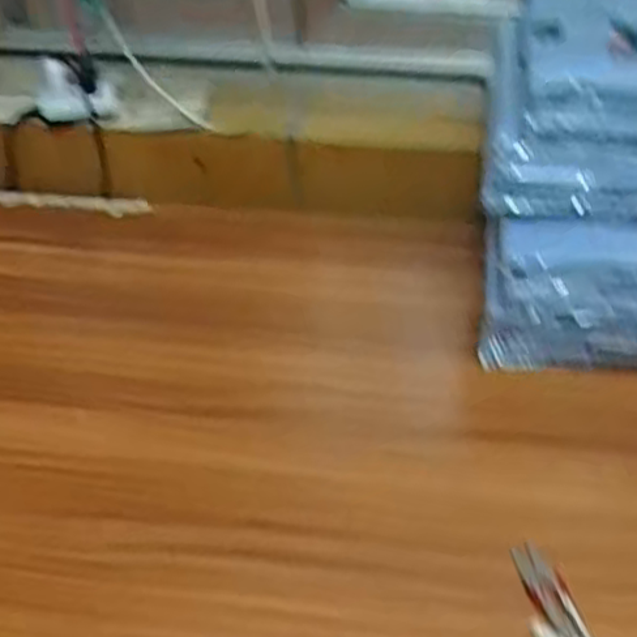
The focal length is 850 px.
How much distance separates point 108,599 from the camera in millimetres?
580

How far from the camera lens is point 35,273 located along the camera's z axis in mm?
823

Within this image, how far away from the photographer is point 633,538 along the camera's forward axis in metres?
0.594

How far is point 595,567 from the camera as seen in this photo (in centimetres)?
57.9

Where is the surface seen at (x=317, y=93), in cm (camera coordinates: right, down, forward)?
(0.0, -21.7, 85.8)

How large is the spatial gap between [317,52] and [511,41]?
18.1 cm

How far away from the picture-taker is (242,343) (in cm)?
75.1

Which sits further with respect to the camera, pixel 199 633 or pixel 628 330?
pixel 628 330

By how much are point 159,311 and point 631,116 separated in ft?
1.381

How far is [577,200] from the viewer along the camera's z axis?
0.661 meters

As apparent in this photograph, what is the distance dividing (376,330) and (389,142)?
0.207 meters

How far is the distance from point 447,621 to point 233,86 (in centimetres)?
55.7

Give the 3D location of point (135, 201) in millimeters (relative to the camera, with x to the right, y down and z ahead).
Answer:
(-188, -117, 897)

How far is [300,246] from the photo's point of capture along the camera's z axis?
2.741 feet

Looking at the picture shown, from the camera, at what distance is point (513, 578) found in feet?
1.878

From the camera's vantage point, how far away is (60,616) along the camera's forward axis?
1.873 feet

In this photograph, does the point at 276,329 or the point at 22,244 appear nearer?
the point at 276,329

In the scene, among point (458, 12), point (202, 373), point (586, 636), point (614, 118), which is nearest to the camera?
point (586, 636)

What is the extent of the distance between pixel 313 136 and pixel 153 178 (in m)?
0.169

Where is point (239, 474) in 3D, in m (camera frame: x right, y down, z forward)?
(-0.061, 0.121, 0.650)

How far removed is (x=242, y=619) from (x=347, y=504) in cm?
11.8

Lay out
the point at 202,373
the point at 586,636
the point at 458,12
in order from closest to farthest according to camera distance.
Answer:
the point at 586,636, the point at 202,373, the point at 458,12

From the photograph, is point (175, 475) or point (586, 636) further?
point (175, 475)
